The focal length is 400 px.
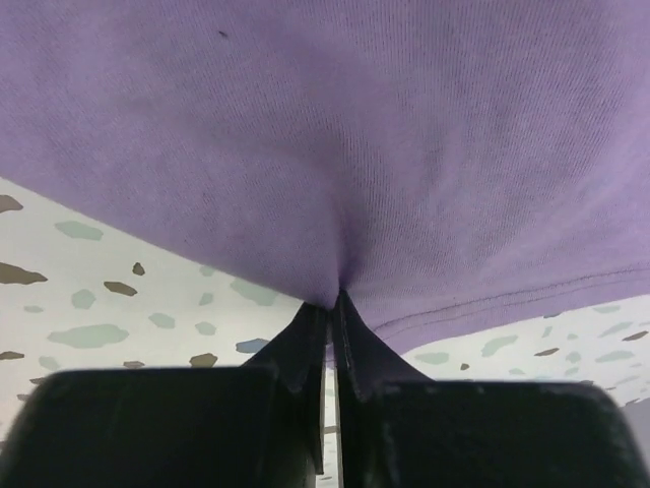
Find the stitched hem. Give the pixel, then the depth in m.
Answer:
(489, 303), 0.170 m

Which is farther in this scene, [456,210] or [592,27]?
[456,210]

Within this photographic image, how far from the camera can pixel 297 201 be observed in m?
0.116

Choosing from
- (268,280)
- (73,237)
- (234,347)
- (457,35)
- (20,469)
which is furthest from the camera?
(234,347)

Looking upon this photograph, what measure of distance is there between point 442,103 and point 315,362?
0.069 m

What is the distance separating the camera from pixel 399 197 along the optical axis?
11.9 cm

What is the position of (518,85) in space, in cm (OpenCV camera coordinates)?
(4.5, -4.0, 9.7)

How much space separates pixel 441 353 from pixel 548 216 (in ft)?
0.306

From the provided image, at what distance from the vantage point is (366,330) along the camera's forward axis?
0.102 metres

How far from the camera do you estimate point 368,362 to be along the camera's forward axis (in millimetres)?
81

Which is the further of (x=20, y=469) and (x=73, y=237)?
(x=73, y=237)

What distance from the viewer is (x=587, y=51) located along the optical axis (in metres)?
0.091

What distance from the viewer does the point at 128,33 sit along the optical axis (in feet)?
0.254

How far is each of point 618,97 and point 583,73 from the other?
0.044 ft

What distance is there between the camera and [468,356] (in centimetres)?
20.6

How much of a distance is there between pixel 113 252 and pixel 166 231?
1.9cm

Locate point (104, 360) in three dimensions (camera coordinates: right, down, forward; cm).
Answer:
(-9.5, 4.6, 16.4)

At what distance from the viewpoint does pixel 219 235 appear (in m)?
0.119
